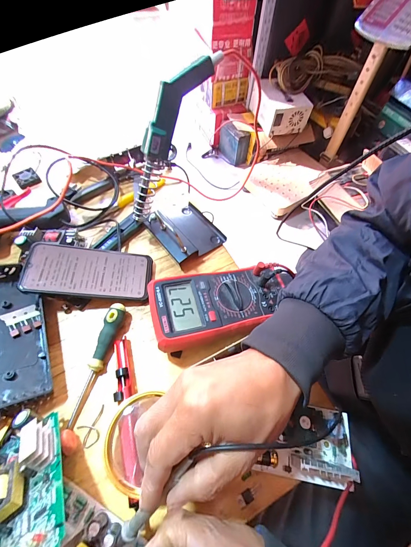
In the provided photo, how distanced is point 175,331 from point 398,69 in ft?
5.939

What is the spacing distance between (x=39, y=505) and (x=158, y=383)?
0.463ft

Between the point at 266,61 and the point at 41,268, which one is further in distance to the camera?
the point at 266,61

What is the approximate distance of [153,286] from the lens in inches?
12.43

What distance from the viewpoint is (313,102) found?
1178 millimetres

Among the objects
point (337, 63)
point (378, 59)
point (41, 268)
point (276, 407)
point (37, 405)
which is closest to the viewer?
point (276, 407)

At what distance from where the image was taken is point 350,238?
10.89 inches

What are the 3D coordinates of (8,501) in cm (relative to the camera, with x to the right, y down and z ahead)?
(-15.4, 17.9, 19.5)

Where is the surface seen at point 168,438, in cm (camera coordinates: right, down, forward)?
(-2.5, 11.4, 17.1)

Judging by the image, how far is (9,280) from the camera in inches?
13.69

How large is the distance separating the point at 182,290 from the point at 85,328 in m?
0.145

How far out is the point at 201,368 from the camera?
202mm

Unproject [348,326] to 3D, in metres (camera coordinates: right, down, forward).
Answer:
(0.127, 0.047, 0.222)

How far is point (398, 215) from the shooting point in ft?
0.801

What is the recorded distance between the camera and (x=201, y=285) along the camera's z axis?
32.6 centimetres

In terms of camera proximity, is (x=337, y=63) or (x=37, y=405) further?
(x=337, y=63)

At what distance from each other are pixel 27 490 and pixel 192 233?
355mm

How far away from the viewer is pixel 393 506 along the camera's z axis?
31.1 cm

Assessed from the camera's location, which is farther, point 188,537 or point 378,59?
point 378,59

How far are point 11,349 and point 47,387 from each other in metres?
0.067

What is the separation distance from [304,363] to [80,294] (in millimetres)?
284

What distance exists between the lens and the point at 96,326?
1.120 ft

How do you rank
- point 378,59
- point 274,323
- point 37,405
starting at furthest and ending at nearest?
point 378,59
point 37,405
point 274,323
